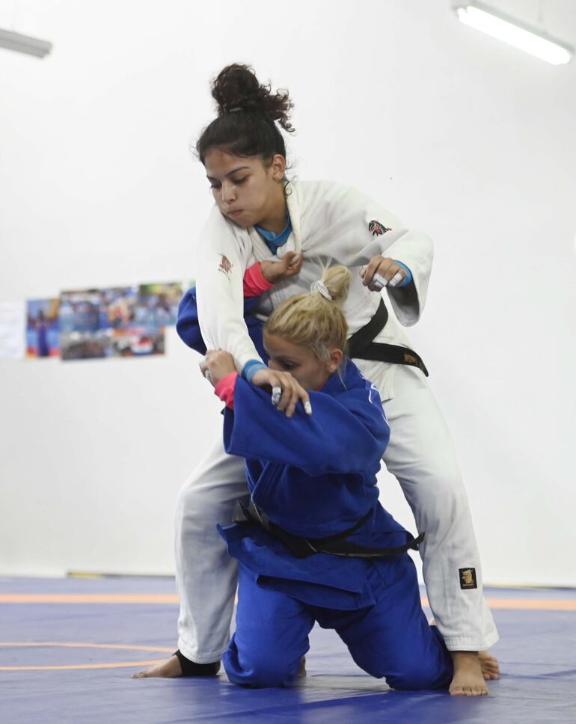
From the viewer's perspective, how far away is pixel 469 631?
15.3 feet

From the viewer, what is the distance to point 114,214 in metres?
15.2

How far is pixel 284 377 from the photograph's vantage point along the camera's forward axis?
4090 mm

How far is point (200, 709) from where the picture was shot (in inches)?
152

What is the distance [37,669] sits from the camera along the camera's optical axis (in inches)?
200

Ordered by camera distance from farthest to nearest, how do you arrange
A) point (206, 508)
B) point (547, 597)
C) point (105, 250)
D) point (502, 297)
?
point (105, 250), point (502, 297), point (547, 597), point (206, 508)

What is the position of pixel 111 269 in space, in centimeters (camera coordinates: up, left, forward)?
(71, 136, 1510)

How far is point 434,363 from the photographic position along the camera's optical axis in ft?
42.0

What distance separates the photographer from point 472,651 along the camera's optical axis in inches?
183

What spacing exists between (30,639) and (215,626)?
5.76 feet

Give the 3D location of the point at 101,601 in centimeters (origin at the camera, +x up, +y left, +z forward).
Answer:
(-122, 95, 997)

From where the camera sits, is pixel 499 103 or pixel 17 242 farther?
pixel 17 242

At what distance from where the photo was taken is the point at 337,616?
473cm

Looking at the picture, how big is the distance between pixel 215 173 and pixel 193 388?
9.52 meters

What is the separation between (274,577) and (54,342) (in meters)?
10.9

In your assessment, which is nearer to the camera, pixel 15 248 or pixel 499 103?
pixel 499 103

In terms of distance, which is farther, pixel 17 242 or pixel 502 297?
pixel 17 242

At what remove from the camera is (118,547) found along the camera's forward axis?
14.5 m

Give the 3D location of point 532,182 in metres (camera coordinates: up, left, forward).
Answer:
(1.13, -1.55, 12.43)

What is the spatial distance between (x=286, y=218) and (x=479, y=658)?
125 cm

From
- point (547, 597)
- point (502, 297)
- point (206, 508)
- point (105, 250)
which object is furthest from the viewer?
point (105, 250)

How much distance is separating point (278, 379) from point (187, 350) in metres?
10.4

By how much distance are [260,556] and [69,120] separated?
11313mm
